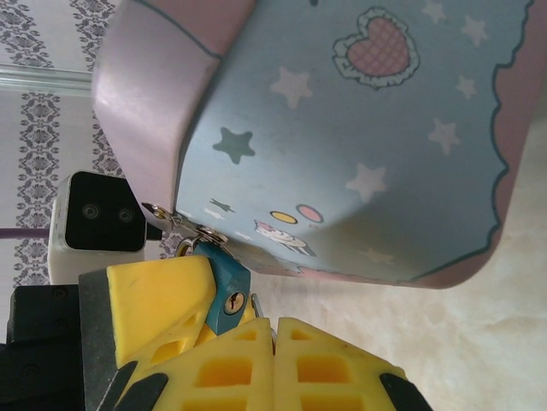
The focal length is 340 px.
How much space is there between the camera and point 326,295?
259 mm

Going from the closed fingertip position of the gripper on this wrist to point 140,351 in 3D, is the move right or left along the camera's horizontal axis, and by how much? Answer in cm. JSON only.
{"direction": "left", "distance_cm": 4.2}

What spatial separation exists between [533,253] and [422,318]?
0.217ft

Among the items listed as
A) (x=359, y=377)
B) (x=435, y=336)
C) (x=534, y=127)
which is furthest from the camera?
(x=435, y=336)

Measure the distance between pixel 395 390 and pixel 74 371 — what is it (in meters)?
0.137

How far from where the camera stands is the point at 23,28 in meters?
0.600

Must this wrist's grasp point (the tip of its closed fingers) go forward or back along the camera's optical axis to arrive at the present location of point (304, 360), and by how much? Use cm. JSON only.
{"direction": "back", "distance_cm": 2.2}

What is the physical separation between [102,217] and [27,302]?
52 mm

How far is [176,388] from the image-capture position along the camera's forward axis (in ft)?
0.197

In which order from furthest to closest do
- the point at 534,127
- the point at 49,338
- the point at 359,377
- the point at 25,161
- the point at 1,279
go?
the point at 25,161 > the point at 1,279 > the point at 49,338 > the point at 534,127 > the point at 359,377

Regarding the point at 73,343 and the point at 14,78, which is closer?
the point at 73,343

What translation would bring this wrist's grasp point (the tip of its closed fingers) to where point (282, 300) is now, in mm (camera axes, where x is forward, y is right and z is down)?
(253, 8, 59)

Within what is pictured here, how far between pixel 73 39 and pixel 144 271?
71.4cm

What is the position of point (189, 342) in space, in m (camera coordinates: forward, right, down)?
(0.115, -0.029, 0.046)

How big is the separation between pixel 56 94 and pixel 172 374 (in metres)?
0.857

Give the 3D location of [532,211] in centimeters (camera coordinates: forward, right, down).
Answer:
(11.9, 9.2, 0.1)

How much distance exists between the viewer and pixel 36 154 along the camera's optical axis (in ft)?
2.273

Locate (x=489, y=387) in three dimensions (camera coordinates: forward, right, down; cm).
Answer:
(13.6, 8.8, 7.3)

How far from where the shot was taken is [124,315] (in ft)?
0.352

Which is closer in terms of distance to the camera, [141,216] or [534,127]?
[534,127]

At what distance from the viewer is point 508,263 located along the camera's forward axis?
0.127 m

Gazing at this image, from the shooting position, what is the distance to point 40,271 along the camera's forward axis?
65.3cm

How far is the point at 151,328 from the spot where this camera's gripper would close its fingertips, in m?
0.041

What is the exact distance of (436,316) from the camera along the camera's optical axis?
160 mm

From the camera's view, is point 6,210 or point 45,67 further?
point 45,67

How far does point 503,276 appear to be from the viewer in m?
0.129

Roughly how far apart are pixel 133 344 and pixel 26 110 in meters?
0.809
